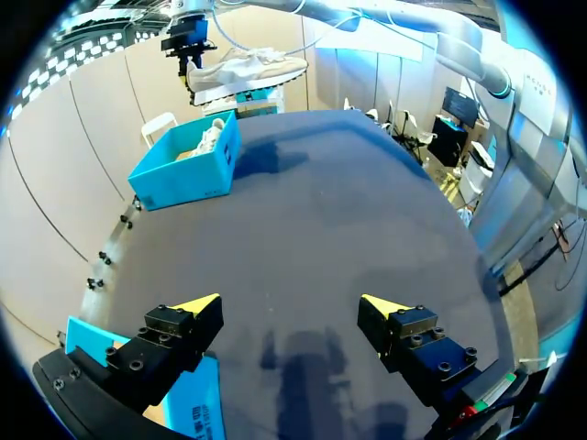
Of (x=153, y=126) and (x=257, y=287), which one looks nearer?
(x=257, y=287)

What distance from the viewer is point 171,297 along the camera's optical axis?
32.7 cm

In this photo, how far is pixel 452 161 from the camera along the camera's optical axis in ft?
5.984

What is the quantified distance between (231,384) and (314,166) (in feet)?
1.917

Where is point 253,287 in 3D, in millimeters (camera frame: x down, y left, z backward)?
(115, 70, -340)

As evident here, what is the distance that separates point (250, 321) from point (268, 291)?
0.064 m

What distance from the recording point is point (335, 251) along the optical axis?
378 millimetres

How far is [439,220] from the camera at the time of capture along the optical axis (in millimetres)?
404

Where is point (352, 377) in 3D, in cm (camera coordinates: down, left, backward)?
(23.9, -9.6, -22.3)

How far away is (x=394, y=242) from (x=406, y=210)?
0.383 ft

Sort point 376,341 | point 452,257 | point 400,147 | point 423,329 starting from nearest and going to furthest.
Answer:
point 423,329 < point 376,341 < point 452,257 < point 400,147

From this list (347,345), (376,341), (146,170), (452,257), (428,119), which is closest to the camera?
(376,341)

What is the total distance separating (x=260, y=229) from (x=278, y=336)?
0.763ft

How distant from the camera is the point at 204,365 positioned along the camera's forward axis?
0.781 feet

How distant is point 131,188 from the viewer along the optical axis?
170.6cm

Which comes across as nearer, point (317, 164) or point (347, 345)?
point (347, 345)

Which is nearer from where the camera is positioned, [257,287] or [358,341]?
[358,341]

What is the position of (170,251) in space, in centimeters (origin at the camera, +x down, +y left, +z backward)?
(6.5, 29.5, -40.2)

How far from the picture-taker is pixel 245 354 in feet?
0.854

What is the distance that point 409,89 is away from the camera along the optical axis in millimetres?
1563

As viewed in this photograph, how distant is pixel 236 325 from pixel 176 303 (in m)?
0.139

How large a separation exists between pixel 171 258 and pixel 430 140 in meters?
2.288

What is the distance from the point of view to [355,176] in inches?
20.92
